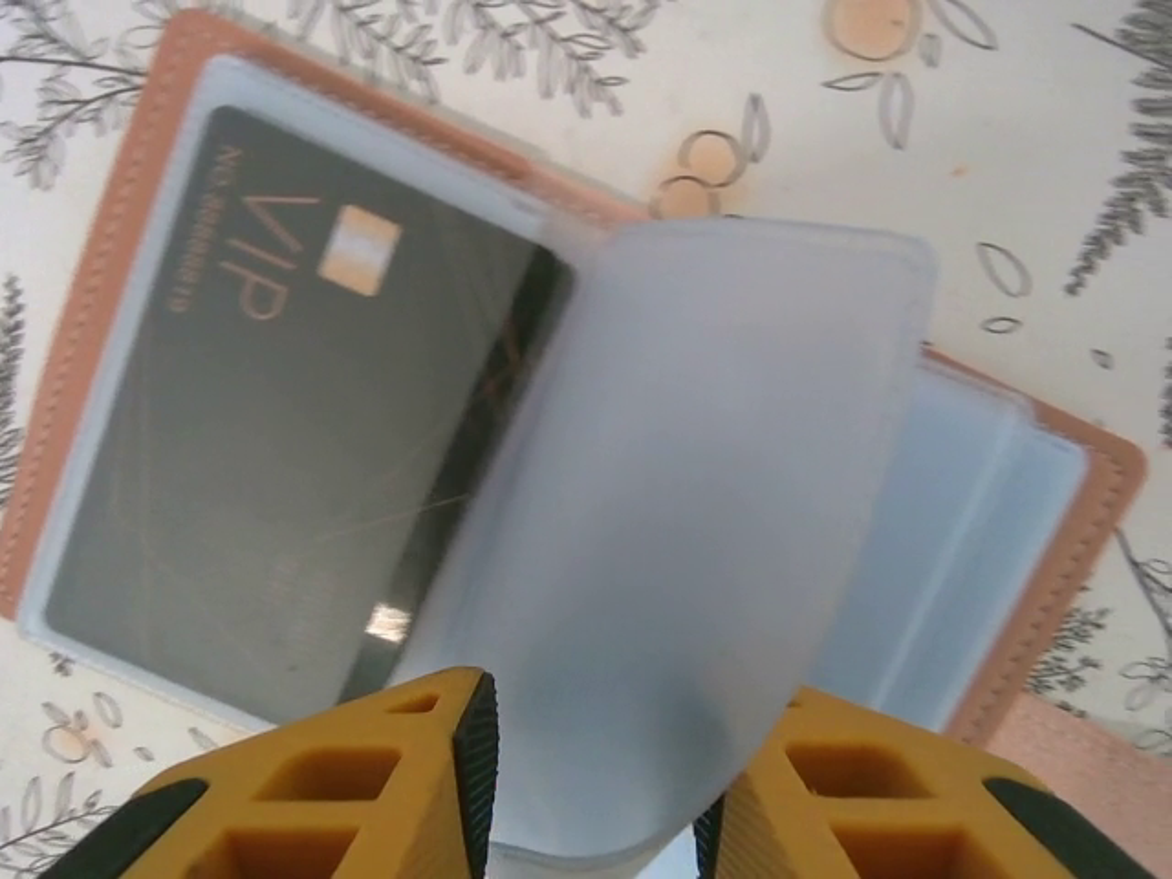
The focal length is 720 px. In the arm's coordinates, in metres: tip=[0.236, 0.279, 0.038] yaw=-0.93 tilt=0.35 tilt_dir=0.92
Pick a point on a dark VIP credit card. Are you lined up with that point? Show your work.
Dark VIP credit card: pixel (336, 343)
Going straight down, the gripper lands at: (607, 626)
Gap right in the picture ≈ -0.039 m
Gap up in the picture ≈ 0.046 m
Picture right, in the arm's axes = (cos(yaw), sin(yaw)) = (cos(-0.93), sin(-0.93)) = (0.598, -0.802)
Picture up, in the arm's axes = (-sin(yaw), cos(yaw)) = (0.802, 0.598)
Move = gap right × picture right + gap up × picture up = -0.039 × (0.598, -0.802) + 0.046 × (0.802, 0.598) = (0.014, 0.059) m
Target = tip + move = (0.236, 0.279) + (0.014, 0.059) = (0.250, 0.338) m
Length of the move = √(0.014² + 0.059²) = 0.061 m
Lined up (within 0.02 m)? 0.061 ≥ 0.02, so no
